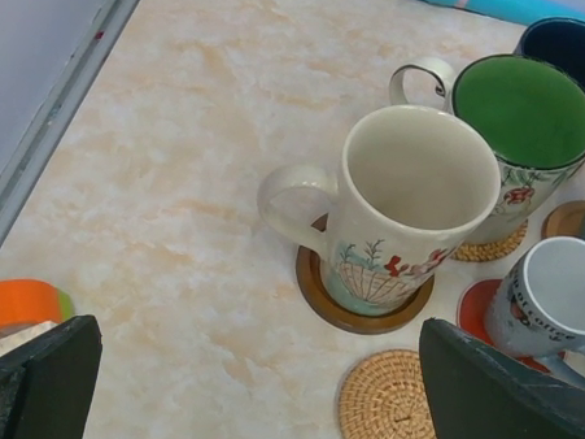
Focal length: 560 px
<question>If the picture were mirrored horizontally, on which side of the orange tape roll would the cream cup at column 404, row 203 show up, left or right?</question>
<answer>left</answer>
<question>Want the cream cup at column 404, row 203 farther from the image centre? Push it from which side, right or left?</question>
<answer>left</answer>
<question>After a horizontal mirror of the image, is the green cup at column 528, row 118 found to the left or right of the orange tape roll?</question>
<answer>left</answer>
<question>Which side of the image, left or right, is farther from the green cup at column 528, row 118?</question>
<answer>left</answer>
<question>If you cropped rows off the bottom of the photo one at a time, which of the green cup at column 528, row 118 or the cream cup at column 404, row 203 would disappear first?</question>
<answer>the cream cup</answer>
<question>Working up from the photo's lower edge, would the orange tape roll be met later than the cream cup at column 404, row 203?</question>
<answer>no</answer>
